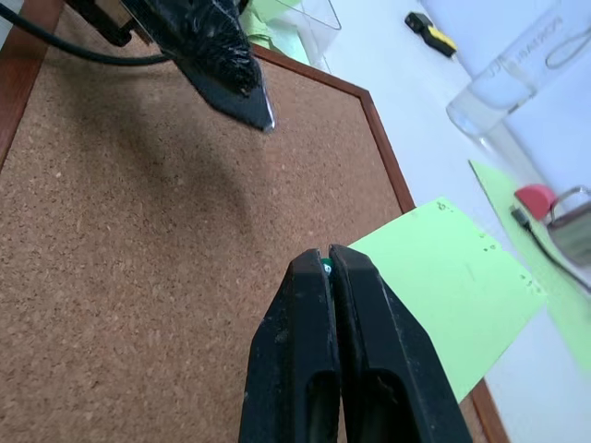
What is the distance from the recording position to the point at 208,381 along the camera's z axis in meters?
0.150

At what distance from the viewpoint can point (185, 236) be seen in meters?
0.182

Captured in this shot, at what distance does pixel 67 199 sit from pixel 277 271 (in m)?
0.107

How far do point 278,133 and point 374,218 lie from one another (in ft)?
0.317

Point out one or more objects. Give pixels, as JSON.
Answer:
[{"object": "green pushpin", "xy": [326, 266]}]

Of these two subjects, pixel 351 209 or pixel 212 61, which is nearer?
pixel 212 61

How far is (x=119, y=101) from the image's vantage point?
8.13 inches

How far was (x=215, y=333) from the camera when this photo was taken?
0.162 meters

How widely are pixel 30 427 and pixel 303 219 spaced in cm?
16.4

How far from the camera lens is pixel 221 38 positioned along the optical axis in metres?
0.124

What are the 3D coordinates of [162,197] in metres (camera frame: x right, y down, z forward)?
(-0.066, -0.013, 0.187)

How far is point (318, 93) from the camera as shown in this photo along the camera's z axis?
339 mm

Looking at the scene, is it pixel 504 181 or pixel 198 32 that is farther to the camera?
pixel 504 181

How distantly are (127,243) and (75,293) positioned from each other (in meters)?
0.031

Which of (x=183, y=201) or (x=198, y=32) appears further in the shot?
(x=183, y=201)

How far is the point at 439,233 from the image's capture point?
0.479 ft

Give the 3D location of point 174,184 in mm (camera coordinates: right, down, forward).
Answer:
(-62, -21, 195)

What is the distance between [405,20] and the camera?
2.198 ft
